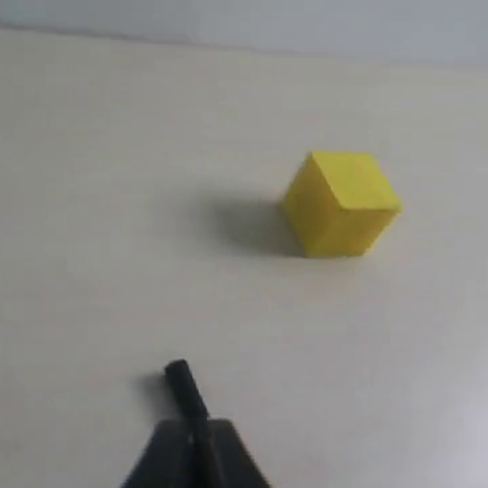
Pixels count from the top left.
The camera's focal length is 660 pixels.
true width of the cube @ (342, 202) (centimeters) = 8.6
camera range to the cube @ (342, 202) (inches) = 19.6
